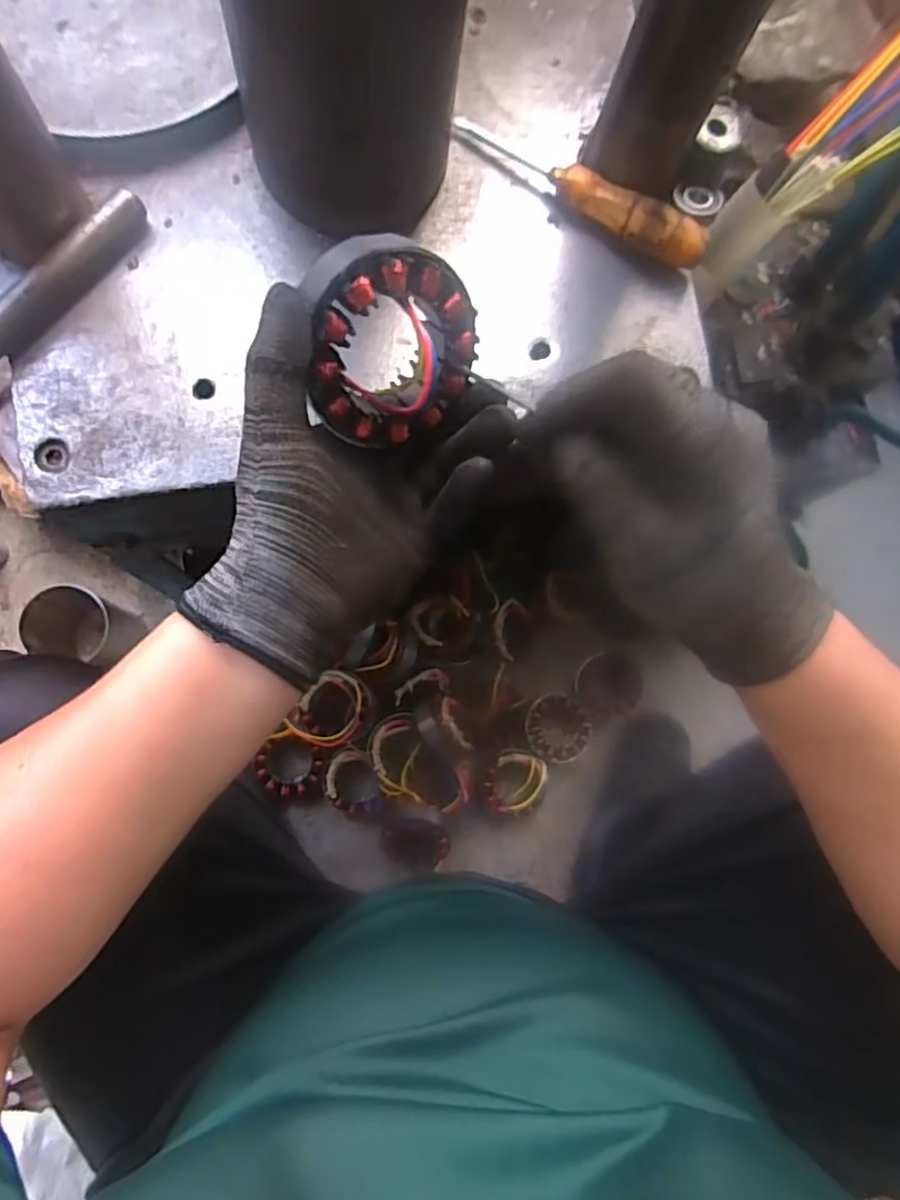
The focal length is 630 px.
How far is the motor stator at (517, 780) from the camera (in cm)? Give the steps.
Edge pixels: (479, 783), (547, 783)
Real size parallel to the image plane ~ 8.7 cm
Size in pixels = 547 - 479 = 68 px
Depth = focal length * real size / size in pixels = 630 * 8.7 / 68 = 80.6 cm
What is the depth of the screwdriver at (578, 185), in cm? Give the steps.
Edge pixels: (451, 129), (702, 255)
Real size parallel to the image plane ~ 19.1 cm
Size in pixels = sqrt((702 - 451)**2 + (255 - 129)**2) = 281 px
Depth = focal length * real size / size in pixels = 630 * 19.1 / 281 = 42.8 cm
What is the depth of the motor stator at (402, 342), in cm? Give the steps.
Edge pixels: (391, 235), (391, 450)
Real size parallel to the image plane ~ 10.0 cm
Size in pixels = 450 - 235 = 215 px
Depth = focal length * real size / size in pixels = 630 * 10.0 / 215 = 29.3 cm
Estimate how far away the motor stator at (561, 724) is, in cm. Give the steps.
Edge pixels: (557, 693), (557, 764)
Real size parallel to the image plane ~ 9.3 cm
Size in pixels = 764 - 693 = 71 px
Depth = focal length * real size / size in pixels = 630 * 9.3 / 71 = 82.5 cm
